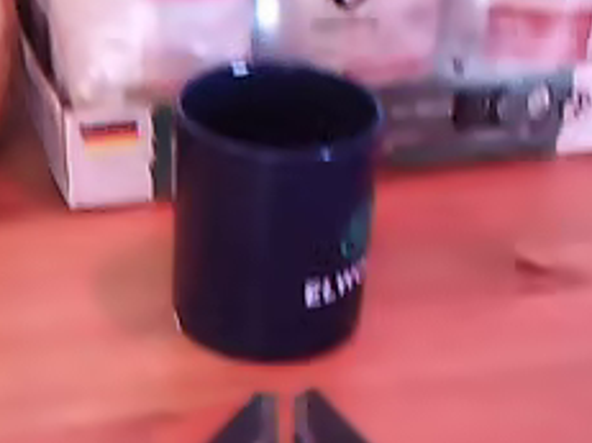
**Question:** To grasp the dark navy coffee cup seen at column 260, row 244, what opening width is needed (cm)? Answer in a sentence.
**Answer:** The physical width of the dark navy coffee cup seen at column 260, row 244 comes out to 7.4 cm.

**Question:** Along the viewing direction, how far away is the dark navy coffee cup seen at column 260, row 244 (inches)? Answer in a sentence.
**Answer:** Measured from the camera, the dark navy coffee cup seen at column 260, row 244 is 17.0 in away.

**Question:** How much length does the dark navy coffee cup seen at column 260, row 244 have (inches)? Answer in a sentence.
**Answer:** Lengthwise, the dark navy coffee cup seen at column 260, row 244 comes in at around 4.7 in.

